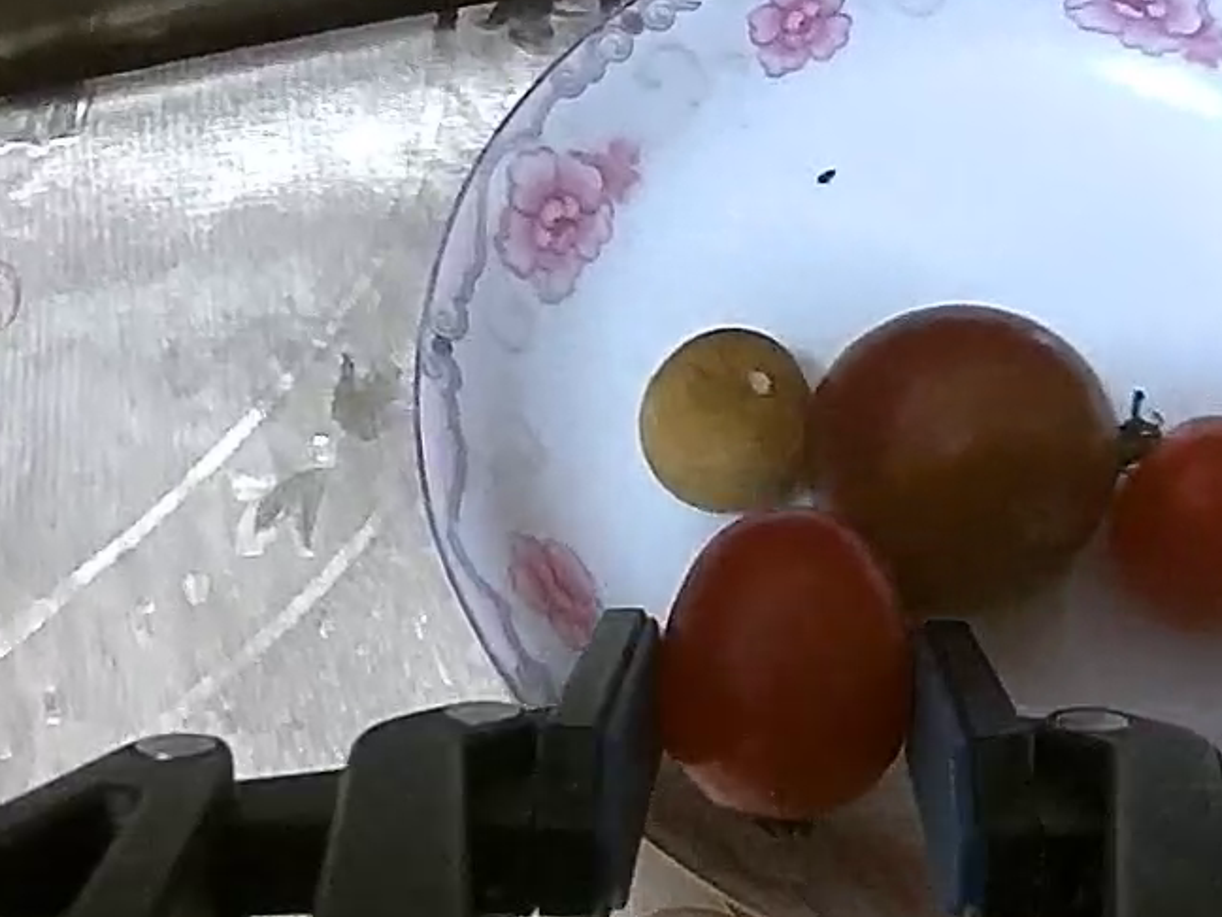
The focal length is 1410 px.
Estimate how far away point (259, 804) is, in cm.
9.3
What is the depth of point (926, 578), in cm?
18.4
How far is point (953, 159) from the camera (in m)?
0.25
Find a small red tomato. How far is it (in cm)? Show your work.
Pixel: (789, 644)
Endpoints: (785, 510), (785, 817)
Size in pixels = 817 − 510 = 307 px
Physical size ≈ 3.3 cm
Distance = focal length × physical size ÷ size in pixels = 1410 × 3.3 ÷ 307 = 15.2 cm
